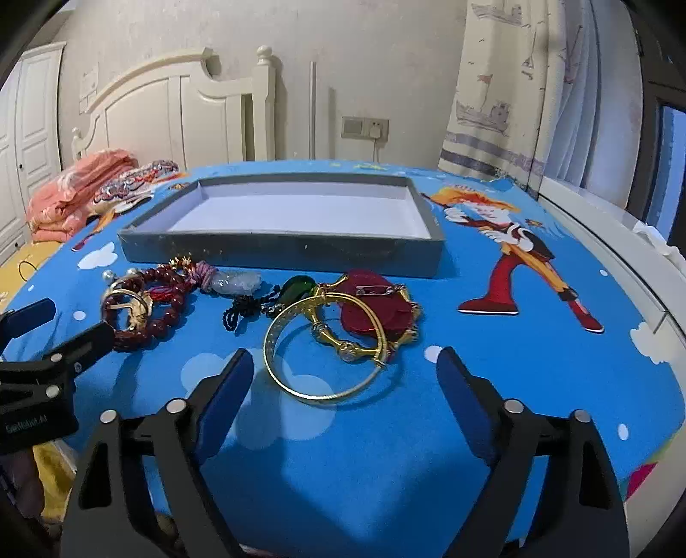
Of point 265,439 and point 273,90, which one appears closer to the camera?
point 265,439

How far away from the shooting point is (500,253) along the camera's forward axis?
0.230m

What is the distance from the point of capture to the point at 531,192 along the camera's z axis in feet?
1.333

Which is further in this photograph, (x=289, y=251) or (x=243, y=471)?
(x=289, y=251)

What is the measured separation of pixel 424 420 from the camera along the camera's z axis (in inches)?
4.08

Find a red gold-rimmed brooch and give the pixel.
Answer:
[377,313]

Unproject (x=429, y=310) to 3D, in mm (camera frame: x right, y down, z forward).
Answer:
(54, 17, 163)

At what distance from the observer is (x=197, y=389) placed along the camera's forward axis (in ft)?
0.245

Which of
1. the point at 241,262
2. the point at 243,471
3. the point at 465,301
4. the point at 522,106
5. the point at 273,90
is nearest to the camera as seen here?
the point at 243,471

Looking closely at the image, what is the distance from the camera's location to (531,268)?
21.0 cm

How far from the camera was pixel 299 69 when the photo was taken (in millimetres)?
739

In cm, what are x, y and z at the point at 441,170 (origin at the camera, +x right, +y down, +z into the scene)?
(28.4, -33.2, 69.0)

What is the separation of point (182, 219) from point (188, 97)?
3.212 ft

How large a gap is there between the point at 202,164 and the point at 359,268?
1120 millimetres

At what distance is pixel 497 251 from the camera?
23.3cm

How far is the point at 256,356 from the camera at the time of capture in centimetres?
13.1

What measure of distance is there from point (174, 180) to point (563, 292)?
2.107ft

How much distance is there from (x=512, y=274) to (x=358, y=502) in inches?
8.27
